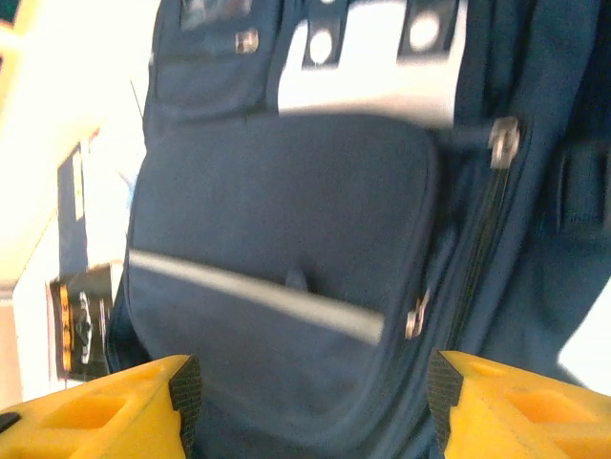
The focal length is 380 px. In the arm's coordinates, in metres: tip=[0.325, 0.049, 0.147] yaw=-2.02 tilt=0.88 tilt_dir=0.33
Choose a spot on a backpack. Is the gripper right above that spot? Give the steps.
Backpack: pixel (361, 201)
Spot straight below the gripper: (443, 331)
Offset right in the picture ~ -0.033 m
Offset up in the picture ~ 0.059 m
Picture right, in the arm's axes = (cos(yaw), sin(yaw)) = (cos(-2.02), sin(-2.02)) = (-0.434, -0.901)
Picture up, in the arm's axes = (-sin(yaw), cos(yaw)) = (0.901, -0.434)
Move = offset right * picture right + offset up * picture up = -0.033 * (-0.434, -0.901) + 0.059 * (0.901, -0.434) = (0.067, 0.004) m
Target = tip + move = (0.325, 0.049) + (0.067, 0.004) = (0.392, 0.053) m
Distance to move = sqrt(0.067**2 + 0.004**2) = 0.067 m
Lined up (within 0.02 m)? 0.067 >= 0.02, so no
